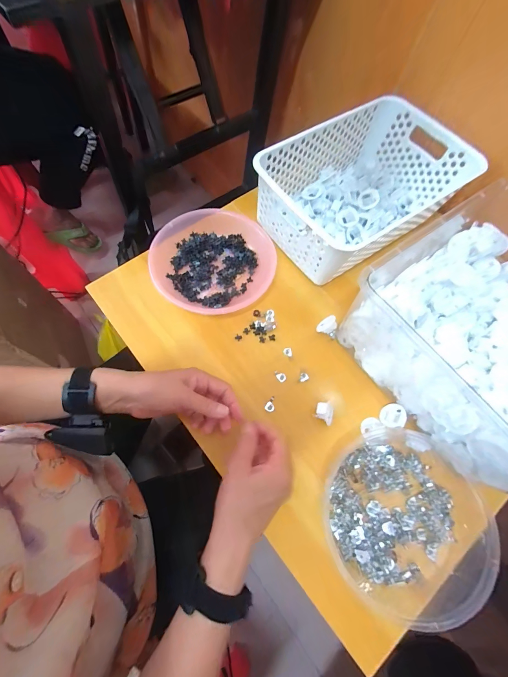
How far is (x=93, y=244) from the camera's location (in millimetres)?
925

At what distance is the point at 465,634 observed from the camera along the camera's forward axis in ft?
2.63

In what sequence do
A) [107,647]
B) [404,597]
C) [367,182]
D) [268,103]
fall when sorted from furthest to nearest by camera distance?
1. [268,103]
2. [367,182]
3. [404,597]
4. [107,647]

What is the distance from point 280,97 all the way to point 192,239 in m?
0.43

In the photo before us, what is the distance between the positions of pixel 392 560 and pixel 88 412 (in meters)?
0.39

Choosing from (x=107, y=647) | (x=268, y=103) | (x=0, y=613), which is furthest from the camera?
(x=268, y=103)

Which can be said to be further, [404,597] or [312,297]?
[312,297]

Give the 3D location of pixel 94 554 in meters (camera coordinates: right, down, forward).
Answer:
(-0.146, 0.196, 0.244)

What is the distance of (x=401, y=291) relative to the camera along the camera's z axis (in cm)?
42.6

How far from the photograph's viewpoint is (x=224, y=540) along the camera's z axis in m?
0.26

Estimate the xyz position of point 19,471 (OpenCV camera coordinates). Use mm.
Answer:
(-244, 138, 271)

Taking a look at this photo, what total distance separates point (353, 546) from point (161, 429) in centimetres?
58.8

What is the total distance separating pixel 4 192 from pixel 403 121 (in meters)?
0.83

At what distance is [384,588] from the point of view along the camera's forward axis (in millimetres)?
335

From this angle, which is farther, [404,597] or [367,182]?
[367,182]

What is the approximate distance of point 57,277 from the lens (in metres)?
0.87

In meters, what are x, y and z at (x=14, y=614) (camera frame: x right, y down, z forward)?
(-0.173, 0.198, 0.187)

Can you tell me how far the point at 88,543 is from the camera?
0.820 ft

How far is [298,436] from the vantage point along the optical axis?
15.27 inches

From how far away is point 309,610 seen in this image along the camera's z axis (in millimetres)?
745

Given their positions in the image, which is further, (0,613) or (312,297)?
(312,297)

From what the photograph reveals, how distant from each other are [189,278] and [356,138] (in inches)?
15.51

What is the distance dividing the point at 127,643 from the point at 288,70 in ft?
3.17
